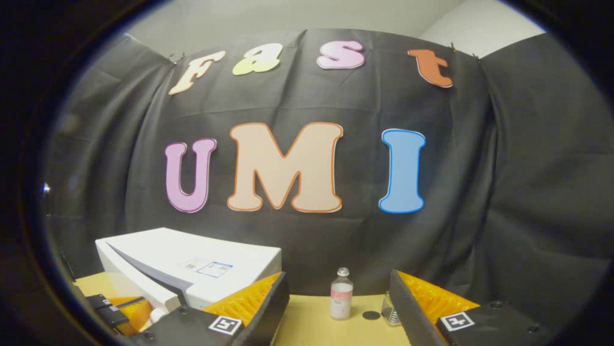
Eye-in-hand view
Query: Please tell me the depth of point <189, 117> as seen from the camera. (Unit: millimetres)
Result: The camera sees point <189, 117> at a depth of 703 millimetres.
Query: Point <463, 71> — depth in millimetres?
Result: The camera sees point <463, 71> at a depth of 626 millimetres.
Query: closer one? point <369, 222> / point <297, 98>
Result: From the camera's viewpoint, the closer of point <369, 222> and point <297, 98> is point <369, 222>.
Query: Work out how far point <467, 280> is from the camera's viewpoint. (Unit: millimetres)
Result: Point <467, 280> is at a depth of 519 millimetres.
Query: How far apart, point to point, are point <467, 280> and point <463, 71> in millimetres?
Result: The real-world distance between point <467, 280> and point <463, 71> is approximately 1182 millimetres.
Query: From this vantage point, how far off is point <476, 249> in millimetres?
Result: Relative to the camera, point <476, 249> sits at a depth of 545 millimetres.
Query: Tell me the distance between the camera and point <477, 118>. (Unit: millimetres)
Result: The estimated depth of point <477, 118> from the camera is 574 millimetres.
Query: Distance of point <369, 222> relative to point <297, 98> in millimetres?
Result: A straight line from point <297, 98> to point <369, 222> would be 542 millimetres long.
